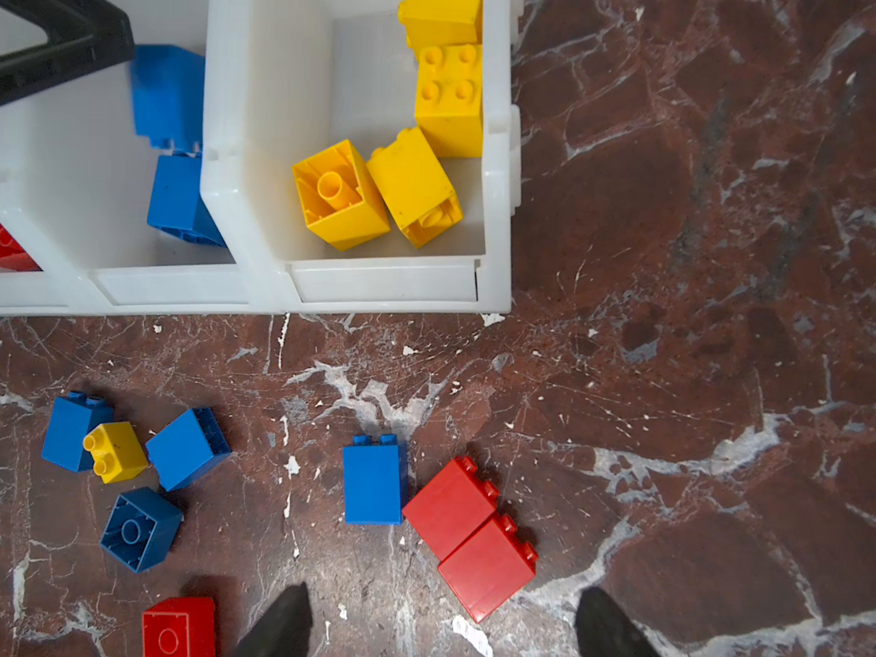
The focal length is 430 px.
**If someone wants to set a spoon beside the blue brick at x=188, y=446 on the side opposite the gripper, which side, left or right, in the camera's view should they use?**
left

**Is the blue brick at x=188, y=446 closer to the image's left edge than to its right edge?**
yes

